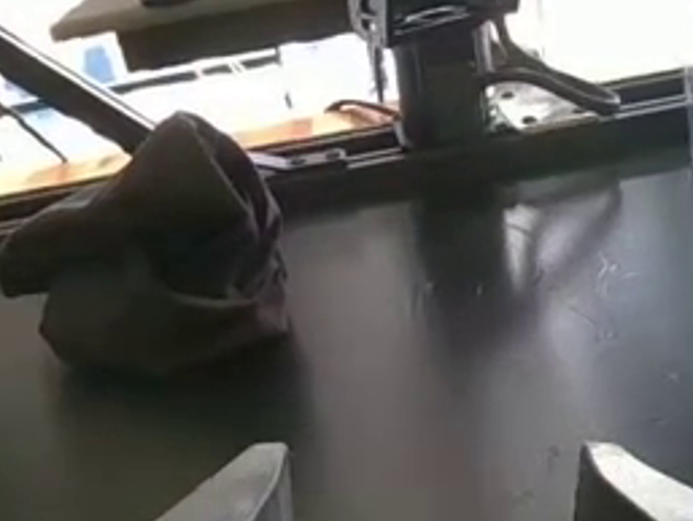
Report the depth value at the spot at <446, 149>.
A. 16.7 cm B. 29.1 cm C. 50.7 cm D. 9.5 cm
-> C
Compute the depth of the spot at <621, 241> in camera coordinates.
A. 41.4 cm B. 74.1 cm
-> A
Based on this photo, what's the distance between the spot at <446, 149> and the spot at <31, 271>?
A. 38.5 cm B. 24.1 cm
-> B
